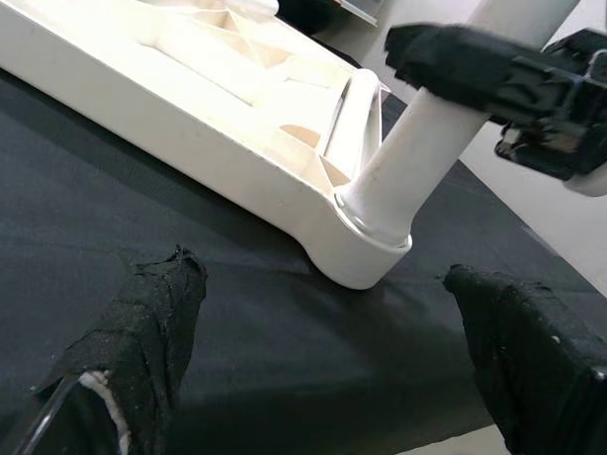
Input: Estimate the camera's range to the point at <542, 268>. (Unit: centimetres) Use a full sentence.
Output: Seen from the camera, the point at <542, 268> lies at a depth of 51.1 cm.
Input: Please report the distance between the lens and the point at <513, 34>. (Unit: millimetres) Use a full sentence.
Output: Looking through the camera, the point at <513, 34> is about 181 mm away.
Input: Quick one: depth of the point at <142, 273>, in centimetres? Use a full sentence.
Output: The point at <142, 273> lies at roughly 8.0 cm from the camera.
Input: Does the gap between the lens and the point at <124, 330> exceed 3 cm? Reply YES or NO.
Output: YES
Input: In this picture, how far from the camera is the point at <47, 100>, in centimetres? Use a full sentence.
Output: Looking through the camera, the point at <47, 100> is about 22.0 cm away.
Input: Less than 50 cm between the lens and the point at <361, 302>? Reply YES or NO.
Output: YES
